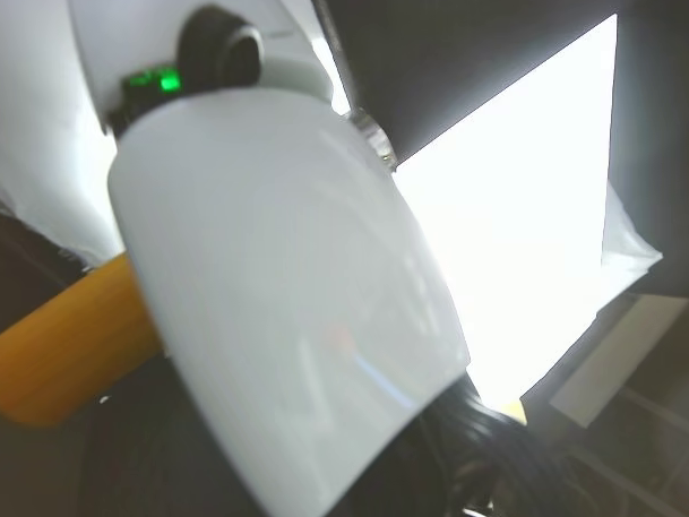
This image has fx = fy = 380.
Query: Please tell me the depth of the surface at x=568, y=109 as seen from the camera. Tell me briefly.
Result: Depth: 436 mm.
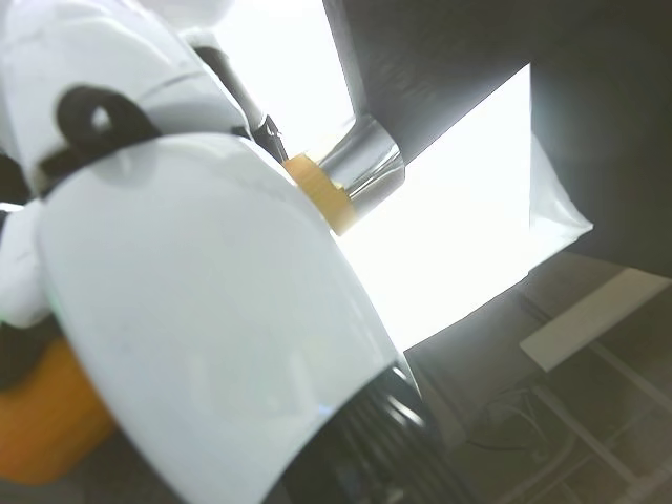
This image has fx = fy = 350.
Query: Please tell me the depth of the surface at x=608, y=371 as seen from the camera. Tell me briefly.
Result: Depth: 1966 mm.
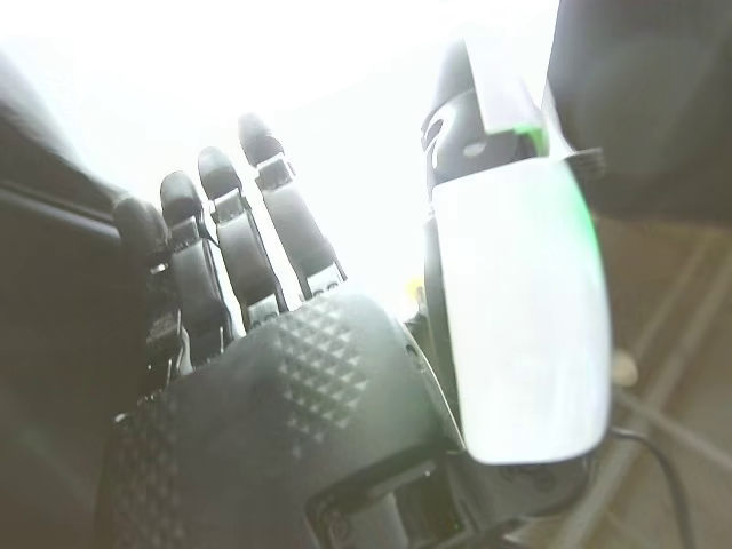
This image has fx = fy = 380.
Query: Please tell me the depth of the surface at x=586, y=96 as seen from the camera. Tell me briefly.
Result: Depth: 592 mm.
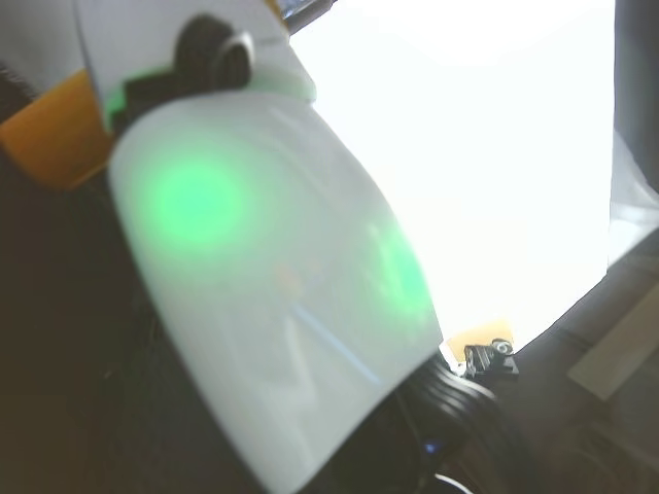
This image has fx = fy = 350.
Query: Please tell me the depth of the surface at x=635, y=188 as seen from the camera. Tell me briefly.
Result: Depth: 565 mm.
